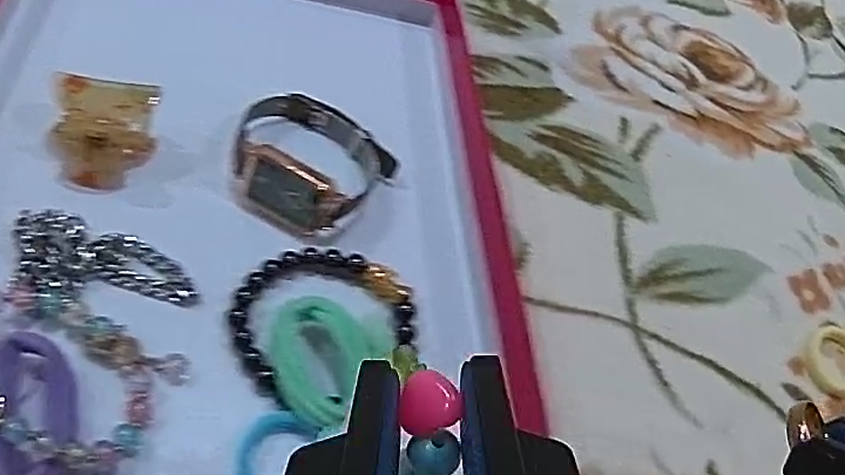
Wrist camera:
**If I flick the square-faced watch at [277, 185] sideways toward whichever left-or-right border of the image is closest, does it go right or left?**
left

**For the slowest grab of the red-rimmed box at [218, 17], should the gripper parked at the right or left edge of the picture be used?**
right

